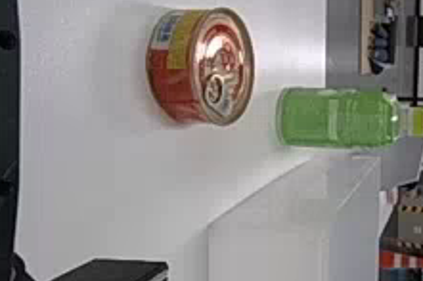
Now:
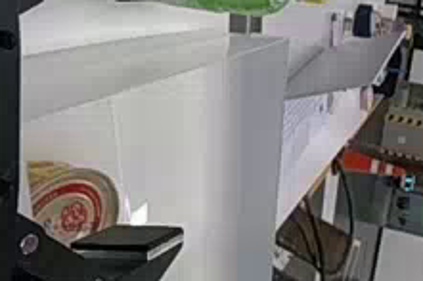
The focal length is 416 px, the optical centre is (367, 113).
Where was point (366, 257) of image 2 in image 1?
out of view
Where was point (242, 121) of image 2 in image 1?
[345, 223]
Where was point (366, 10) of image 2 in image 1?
hidden
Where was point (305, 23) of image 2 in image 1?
hidden
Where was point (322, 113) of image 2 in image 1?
hidden
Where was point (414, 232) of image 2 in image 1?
out of view
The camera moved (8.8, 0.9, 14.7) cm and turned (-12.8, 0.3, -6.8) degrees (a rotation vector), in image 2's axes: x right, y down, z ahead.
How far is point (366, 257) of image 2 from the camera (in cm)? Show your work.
Match in image 1: out of view, so can't triangulate
Estimated depth ~ 1260.6 cm
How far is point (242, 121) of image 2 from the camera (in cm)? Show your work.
Match in image 1: (345, 223)
Lens distortion: small
Without the rotation = (345, 223) rotated by (12.8, -0.3, 6.8) degrees = (336, 124)
Shift in x = 336 - 242 = 94 px
Pixels from centre = 336 - 367 = -31 px
Depth = (focal length * move right - pixels from centre * move ahead) / shift = (416 * 8.8 - (-31) * 14.7) / 94 = (3660.8 - (-455.7)) / 94 = 4116.5 / 94 = 43.8 cm
